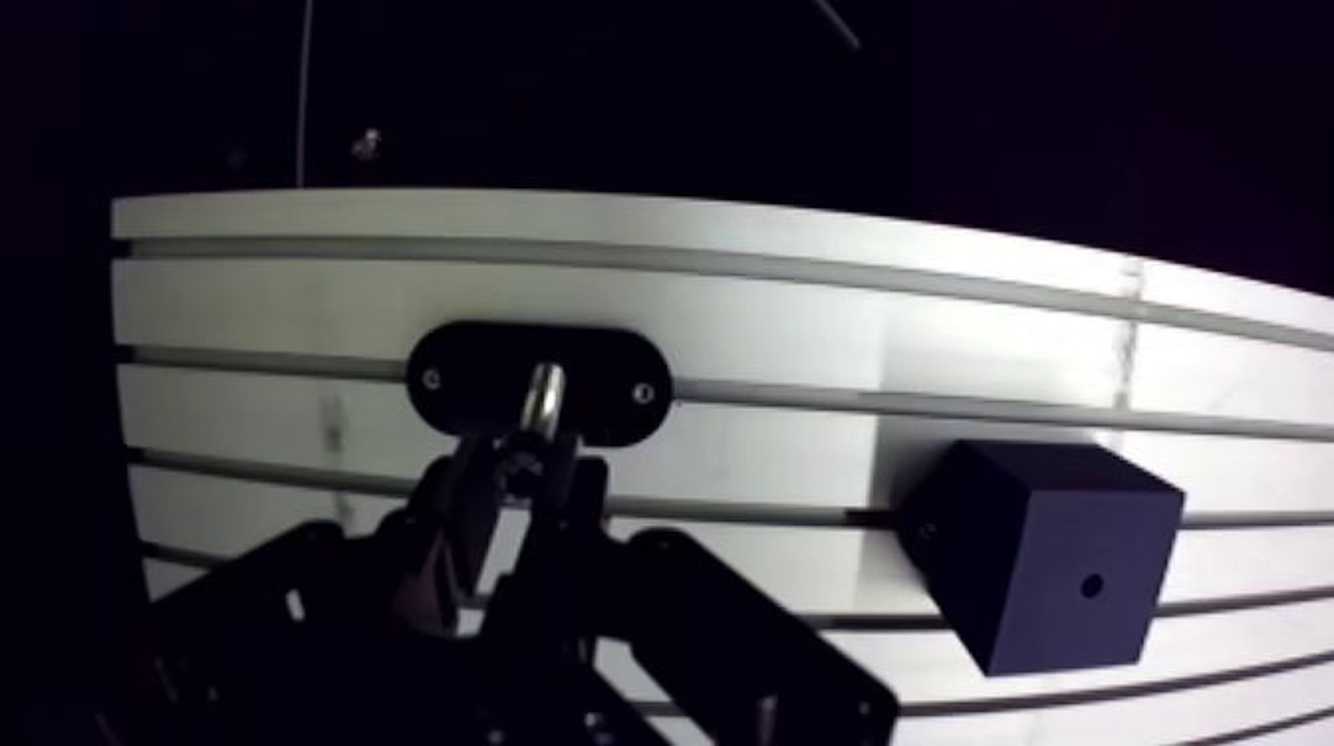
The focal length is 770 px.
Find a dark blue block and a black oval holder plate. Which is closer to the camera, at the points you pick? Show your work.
Dark blue block: at (1039, 518), depth ≈ 23.6 cm
Black oval holder plate: at (475, 362), depth ≈ 28.4 cm
Compare the depths: 23.6 < 28.4
Answer: dark blue block
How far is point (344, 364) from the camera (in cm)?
30.2
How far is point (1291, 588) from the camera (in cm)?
32.1
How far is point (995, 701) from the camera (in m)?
0.334
